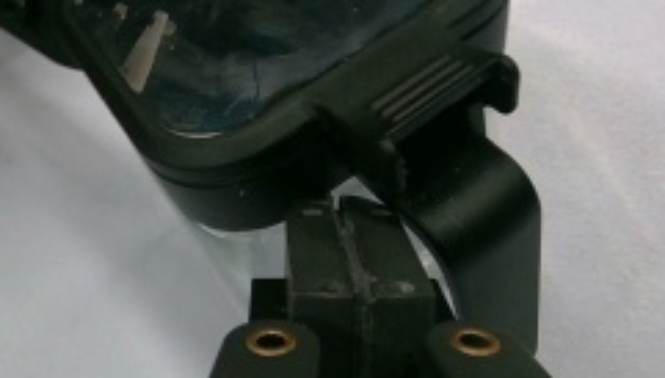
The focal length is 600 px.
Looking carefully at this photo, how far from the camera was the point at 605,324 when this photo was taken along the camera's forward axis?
14.6cm

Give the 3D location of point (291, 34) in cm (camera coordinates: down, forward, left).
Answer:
(-2.9, 11.4, 0.8)

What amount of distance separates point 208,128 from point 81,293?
0.331ft

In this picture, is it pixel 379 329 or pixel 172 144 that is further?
pixel 172 144

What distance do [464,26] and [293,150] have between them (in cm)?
3.7

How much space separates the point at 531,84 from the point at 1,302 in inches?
7.12

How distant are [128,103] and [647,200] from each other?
0.133 meters

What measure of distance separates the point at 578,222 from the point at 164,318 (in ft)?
0.383

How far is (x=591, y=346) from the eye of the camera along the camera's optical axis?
0.471 feet

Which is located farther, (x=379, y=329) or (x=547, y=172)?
(x=547, y=172)

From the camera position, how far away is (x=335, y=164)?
95mm

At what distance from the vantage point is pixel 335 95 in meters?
0.103

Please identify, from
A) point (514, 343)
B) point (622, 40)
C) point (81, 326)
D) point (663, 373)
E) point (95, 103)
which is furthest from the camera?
point (95, 103)

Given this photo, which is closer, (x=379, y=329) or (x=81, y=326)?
(x=379, y=329)

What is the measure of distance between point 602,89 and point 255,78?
0.122m

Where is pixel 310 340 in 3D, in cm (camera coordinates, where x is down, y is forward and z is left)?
(1.8, 7.2, 0.3)

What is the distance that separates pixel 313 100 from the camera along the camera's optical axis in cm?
10.4

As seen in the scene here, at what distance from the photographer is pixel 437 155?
0.090 meters

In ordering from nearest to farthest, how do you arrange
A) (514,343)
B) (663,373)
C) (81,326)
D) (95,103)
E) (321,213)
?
(514,343) → (321,213) → (663,373) → (81,326) → (95,103)

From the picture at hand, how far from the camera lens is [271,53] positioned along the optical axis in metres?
0.112

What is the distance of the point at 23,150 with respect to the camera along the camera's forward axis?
221 millimetres

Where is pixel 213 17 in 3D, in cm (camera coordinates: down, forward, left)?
(-3.4, 12.0, 2.4)

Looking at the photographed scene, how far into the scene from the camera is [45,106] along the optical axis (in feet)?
0.767
